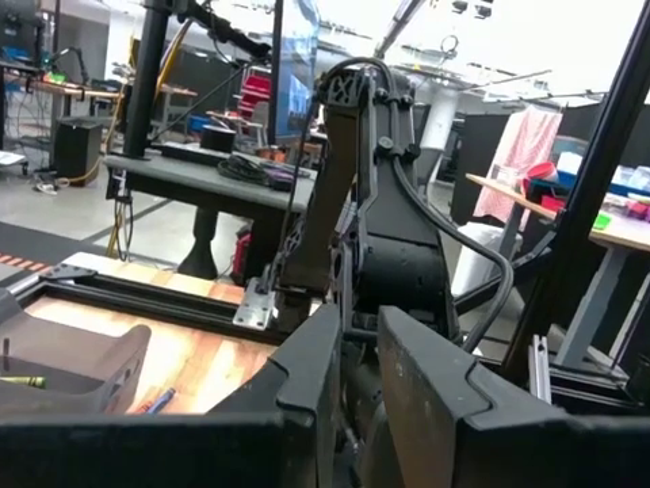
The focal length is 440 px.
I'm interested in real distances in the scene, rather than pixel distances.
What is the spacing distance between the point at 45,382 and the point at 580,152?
3.280 metres

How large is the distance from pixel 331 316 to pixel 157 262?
2919 mm

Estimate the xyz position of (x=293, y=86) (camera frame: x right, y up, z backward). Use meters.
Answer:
(-0.073, 0.361, -1.005)

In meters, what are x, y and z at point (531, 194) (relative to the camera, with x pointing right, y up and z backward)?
(1.110, 0.265, -2.363)

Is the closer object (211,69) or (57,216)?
(57,216)

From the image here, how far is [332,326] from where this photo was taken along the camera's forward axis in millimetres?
90

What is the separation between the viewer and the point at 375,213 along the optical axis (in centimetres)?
31.5

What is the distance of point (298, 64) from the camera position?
1.018 metres

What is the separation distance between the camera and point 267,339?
66.0 cm

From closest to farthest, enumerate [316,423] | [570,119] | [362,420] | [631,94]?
[316,423] → [362,420] → [631,94] → [570,119]

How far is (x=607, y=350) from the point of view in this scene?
2795 millimetres

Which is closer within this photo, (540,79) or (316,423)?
(316,423)

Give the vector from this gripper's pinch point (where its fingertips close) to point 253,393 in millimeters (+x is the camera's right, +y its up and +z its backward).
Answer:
(-19, -2, 47)

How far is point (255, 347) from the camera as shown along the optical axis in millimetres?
638

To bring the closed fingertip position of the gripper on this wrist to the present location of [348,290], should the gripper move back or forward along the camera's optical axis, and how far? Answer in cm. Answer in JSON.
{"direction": "forward", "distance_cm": 17.2}

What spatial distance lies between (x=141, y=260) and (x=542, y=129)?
328.6 centimetres

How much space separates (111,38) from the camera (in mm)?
4809

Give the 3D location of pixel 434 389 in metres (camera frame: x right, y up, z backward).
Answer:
(0.017, -0.023, -0.068)

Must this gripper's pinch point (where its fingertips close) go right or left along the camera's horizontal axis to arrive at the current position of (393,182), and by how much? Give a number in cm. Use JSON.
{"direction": "right", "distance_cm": 4.4}

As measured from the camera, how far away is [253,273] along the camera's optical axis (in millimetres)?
1002

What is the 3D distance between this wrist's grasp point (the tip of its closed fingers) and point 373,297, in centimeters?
18.3

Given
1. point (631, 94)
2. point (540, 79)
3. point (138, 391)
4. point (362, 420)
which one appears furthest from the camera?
point (540, 79)

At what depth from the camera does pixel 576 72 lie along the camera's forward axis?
4.428 metres

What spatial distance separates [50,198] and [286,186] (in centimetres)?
325.2

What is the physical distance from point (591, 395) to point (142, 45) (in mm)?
1094

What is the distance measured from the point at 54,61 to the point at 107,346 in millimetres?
4802
